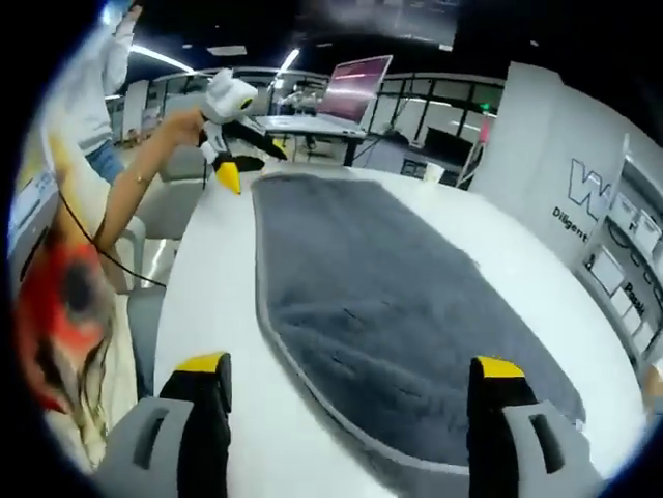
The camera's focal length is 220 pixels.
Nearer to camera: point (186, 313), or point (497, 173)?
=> point (186, 313)
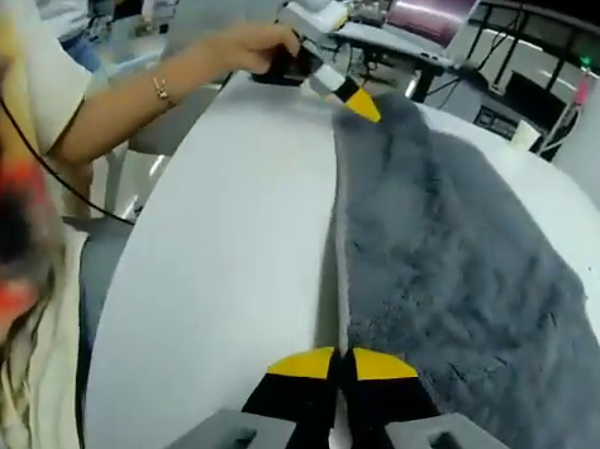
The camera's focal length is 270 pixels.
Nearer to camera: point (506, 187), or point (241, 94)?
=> point (506, 187)
